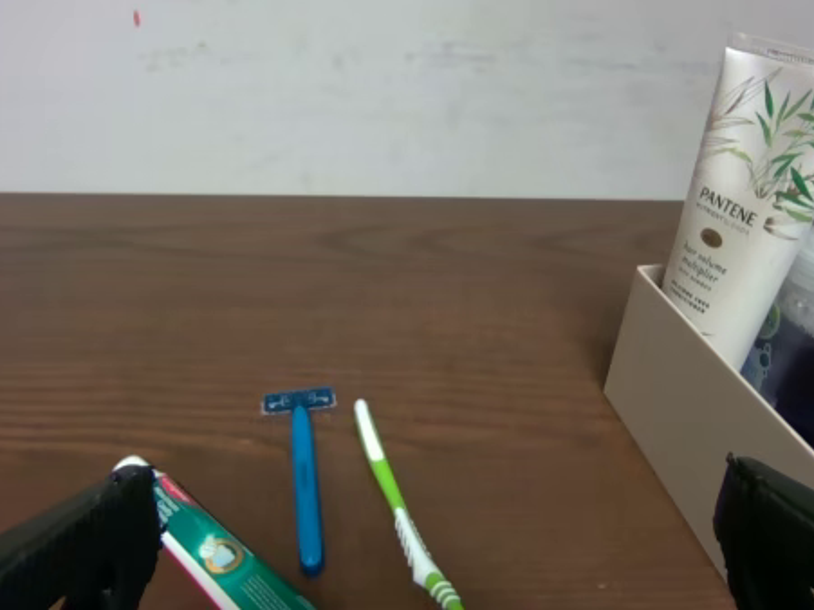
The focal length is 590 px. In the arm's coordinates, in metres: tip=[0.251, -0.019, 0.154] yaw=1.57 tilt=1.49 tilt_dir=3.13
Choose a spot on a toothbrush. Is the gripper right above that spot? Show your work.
Toothbrush: pixel (428, 576)
Where the gripper would land: below the image
Gap right in the image ~ 0.012 m
Gap up in the image ~ 0.085 m
Image right, in the arm's axes = (cos(yaw), sin(yaw)) = (cos(1.57), sin(1.57)) = (0.001, 1.000)
Image up, in the arm's axes = (-sin(yaw), cos(yaw)) = (-1.000, 0.001)
Move = gap right * image right + gap up * image up = 0.012 * (0.001, 1.000) + 0.085 * (-1.000, 0.001) = (-0.085, 0.012) m
Goal = tip + move = (0.251, -0.019) + (-0.085, 0.012) = (0.166, -0.007) m
Length of the move = sqrt((-0.085)**2 + 0.012**2) = 0.086 m
Lined up (within 0.02 m)? 0.086 >= 0.02, so no
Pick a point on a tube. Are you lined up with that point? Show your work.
Tube: pixel (796, 96)
Where the gripper would land: below the image
Gap right in the image ~ 0.148 m
Gap up in the image ~ 0.175 m
Image right, in the arm's axes = (cos(yaw), sin(yaw)) = (cos(1.57), sin(1.57)) = (0.001, 1.000)
Image up, in the arm's axes = (-sin(yaw), cos(yaw)) = (-1.000, 0.001)
Move = gap right * image right + gap up * image up = 0.148 * (0.001, 1.000) + 0.175 * (-1.000, 0.001) = (-0.175, 0.148) m
Goal = tip + move = (0.251, -0.019) + (-0.175, 0.148) = (0.076, 0.129) m
Length of the move = sqrt((-0.175)**2 + 0.148**2) = 0.229 m
Lined up (within 0.02 m)? 0.229 >= 0.02, so no
